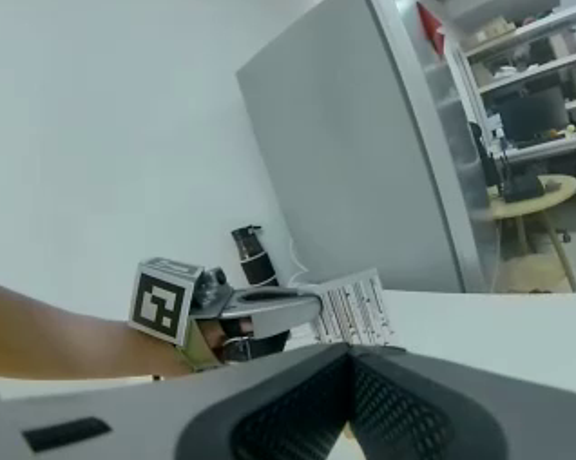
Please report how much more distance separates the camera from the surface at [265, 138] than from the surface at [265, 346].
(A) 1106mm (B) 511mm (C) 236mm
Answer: B
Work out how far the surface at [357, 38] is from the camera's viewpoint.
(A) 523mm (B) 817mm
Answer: A
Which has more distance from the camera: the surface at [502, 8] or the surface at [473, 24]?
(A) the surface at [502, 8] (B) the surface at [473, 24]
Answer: B
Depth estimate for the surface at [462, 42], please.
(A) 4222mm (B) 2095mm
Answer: B
